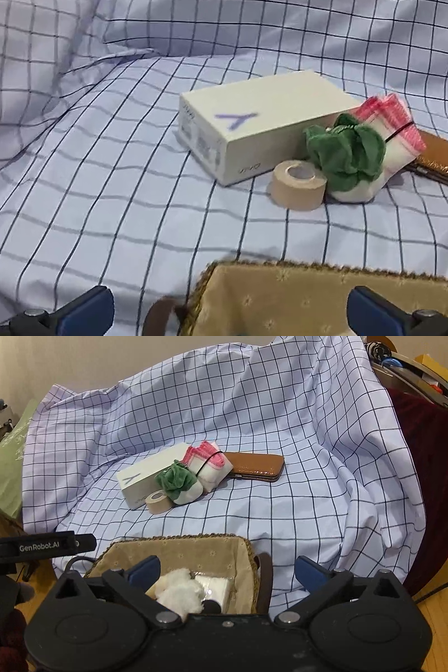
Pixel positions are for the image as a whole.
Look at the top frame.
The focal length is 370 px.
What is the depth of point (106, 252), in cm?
28.7
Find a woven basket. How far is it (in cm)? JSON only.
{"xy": [329, 270], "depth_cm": 27.7}
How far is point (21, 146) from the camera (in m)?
0.350
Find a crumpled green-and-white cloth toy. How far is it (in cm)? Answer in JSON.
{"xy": [348, 164], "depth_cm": 30.1}
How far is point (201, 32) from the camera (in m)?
0.519
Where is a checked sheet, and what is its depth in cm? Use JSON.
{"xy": [131, 198], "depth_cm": 32.2}
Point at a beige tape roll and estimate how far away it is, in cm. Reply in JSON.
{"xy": [299, 183], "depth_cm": 31.4}
